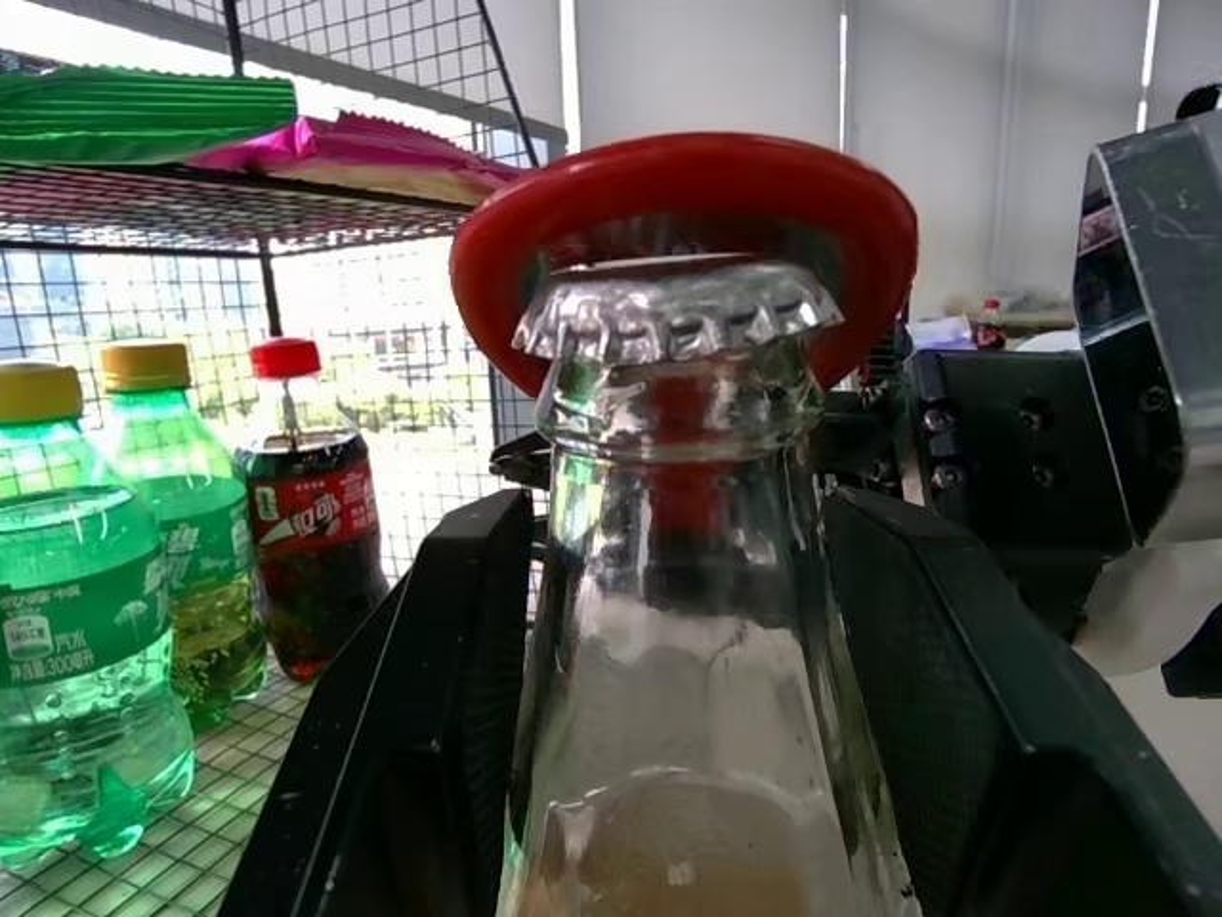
Operator: If a robot used the metal crown cap seen at (617, 316)'s position as its estimate of where the bottle seen at (96, 730) is, which way would that estimate be off in the image, left or right?
Robot: right
Operator: In the camera image, which way should you not move to go from the bottle seen at (96, 730) toward the metal crown cap seen at (617, 316), left or right?
Robot: left
Operator: A gripper starting at the camera moves straight at a fixed speed. Which of the bottle seen at (96, 730) or the metal crown cap seen at (617, 316) takes more time to reach?
Robot: the bottle
Operator: With a depth crop keeping only points closer than some threshold, which of the metal crown cap seen at (617, 316) or the bottle seen at (96, 730) could be kept while the other is removed?
Robot: the metal crown cap
Operator: To crop the metal crown cap seen at (617, 316) out of the photo while keeping the bottle seen at (96, 730), which edge should you trim from: top or bottom?
Robot: top
